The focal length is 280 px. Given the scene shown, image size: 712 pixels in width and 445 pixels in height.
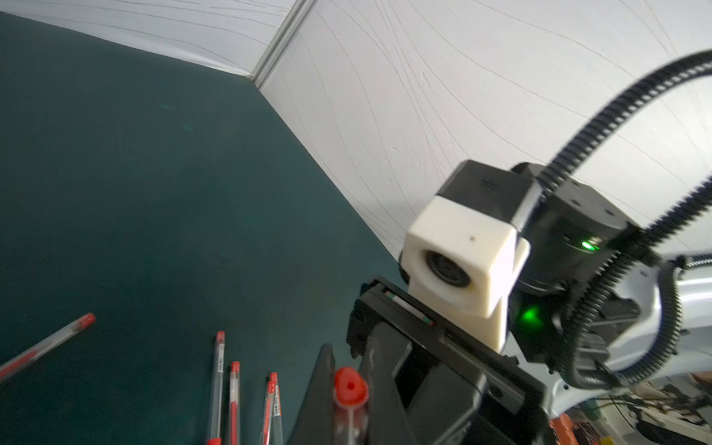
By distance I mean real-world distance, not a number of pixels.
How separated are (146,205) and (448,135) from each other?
1.902 ft

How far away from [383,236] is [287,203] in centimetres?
32.2

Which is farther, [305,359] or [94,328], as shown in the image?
[305,359]

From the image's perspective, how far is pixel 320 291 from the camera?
0.433 m

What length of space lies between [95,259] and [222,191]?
18.0 centimetres

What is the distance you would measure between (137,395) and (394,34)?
2.348 ft

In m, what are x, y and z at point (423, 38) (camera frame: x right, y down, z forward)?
(0.150, -0.386, 0.602)

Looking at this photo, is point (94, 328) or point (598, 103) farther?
point (598, 103)

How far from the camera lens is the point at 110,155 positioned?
304 mm

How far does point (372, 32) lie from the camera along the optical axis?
634 mm

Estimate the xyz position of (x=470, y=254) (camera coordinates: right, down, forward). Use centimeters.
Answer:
(3.6, 0.9, 9.1)

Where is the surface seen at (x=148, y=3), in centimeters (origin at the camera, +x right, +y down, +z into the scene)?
(-34.2, -33.7, 42.0)

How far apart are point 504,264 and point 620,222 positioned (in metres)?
0.126

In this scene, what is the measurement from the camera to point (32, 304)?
0.646 feet

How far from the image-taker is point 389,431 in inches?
2.54

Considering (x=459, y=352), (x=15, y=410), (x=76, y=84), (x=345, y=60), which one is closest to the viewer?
(x=459, y=352)

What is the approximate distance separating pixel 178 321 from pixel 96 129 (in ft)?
0.788

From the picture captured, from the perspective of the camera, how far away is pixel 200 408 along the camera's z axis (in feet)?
0.790

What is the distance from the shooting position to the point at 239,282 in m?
0.336

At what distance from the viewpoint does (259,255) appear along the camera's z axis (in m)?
0.384

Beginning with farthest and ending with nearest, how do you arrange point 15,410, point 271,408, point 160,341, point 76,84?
point 76,84 → point 271,408 → point 160,341 → point 15,410

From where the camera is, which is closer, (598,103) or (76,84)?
(76,84)

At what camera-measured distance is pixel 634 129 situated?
52.4 centimetres
